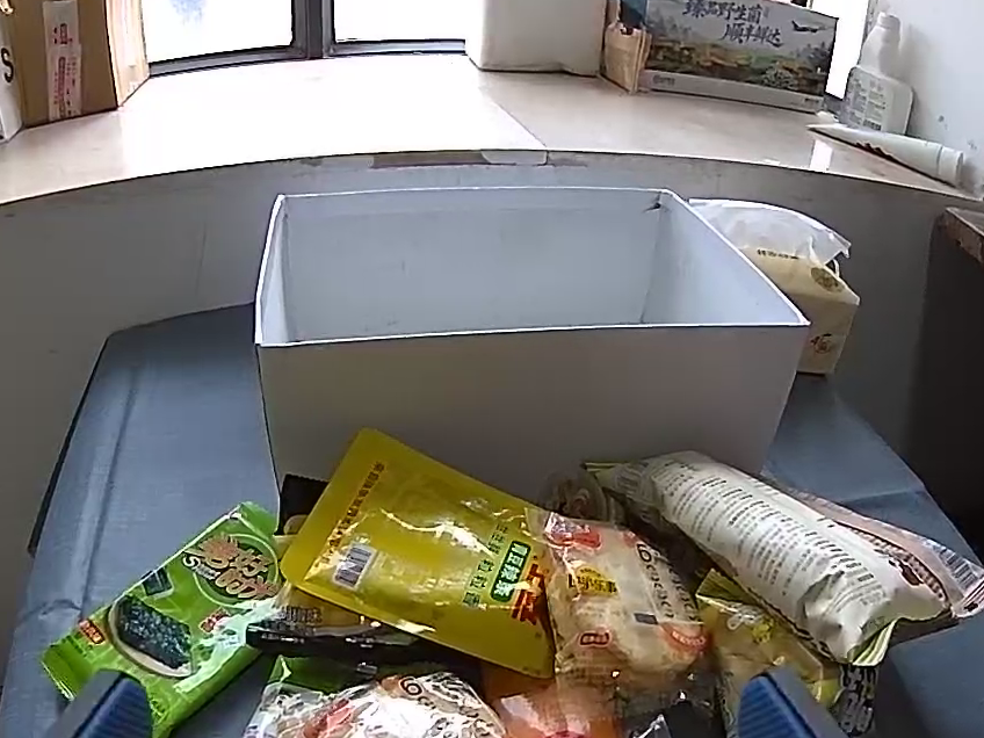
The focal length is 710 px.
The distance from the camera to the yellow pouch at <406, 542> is 31.0 cm.
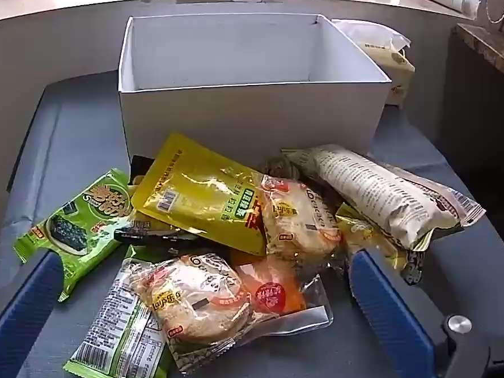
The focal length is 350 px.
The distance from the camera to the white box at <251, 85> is 31.8 cm.
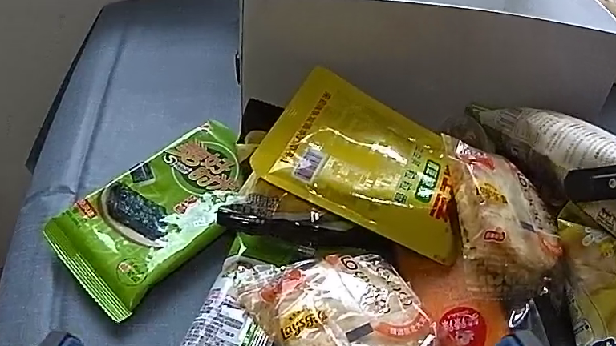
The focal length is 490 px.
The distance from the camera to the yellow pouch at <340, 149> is 27.4 cm.
